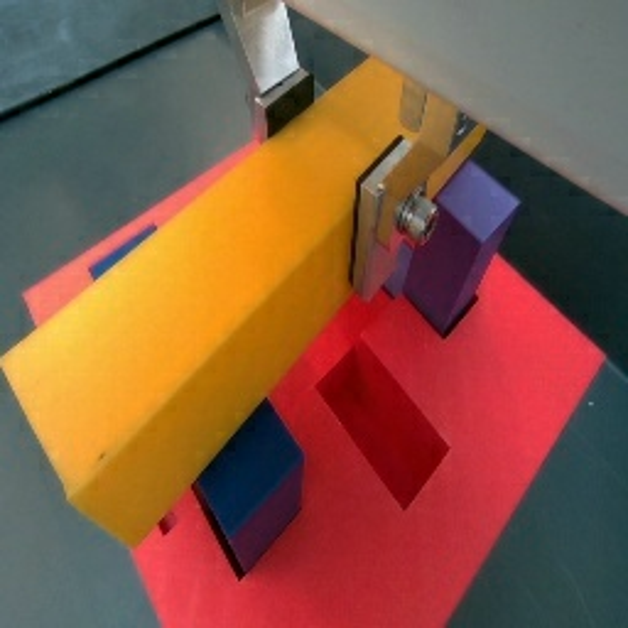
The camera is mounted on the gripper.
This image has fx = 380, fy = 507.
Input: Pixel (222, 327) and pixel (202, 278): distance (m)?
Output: 0.013 meters
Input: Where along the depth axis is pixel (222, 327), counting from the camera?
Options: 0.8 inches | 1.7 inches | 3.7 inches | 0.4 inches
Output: 3.7 inches
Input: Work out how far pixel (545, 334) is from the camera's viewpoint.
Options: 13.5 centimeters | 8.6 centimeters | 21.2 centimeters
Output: 21.2 centimeters
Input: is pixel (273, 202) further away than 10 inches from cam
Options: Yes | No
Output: No
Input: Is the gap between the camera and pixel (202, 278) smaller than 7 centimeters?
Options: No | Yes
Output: No
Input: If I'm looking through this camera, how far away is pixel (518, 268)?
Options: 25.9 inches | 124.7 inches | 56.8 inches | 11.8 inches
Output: 11.8 inches
